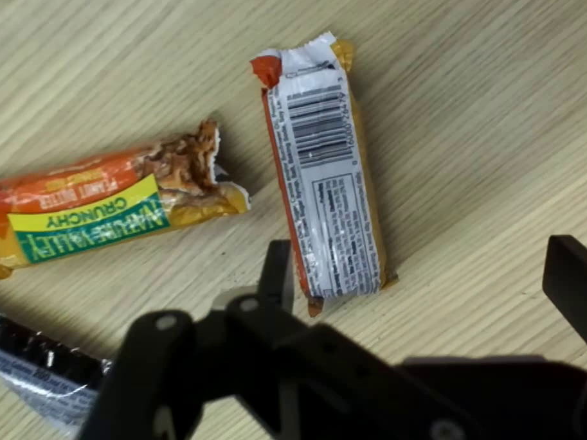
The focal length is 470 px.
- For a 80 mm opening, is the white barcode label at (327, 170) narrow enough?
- Yes
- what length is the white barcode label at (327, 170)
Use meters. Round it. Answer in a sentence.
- The estimate for the length of the white barcode label at (327, 170) is 0.10 m.
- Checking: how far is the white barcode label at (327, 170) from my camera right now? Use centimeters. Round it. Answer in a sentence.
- In camera coordinates, the white barcode label at (327, 170) has a depth of 20 cm.
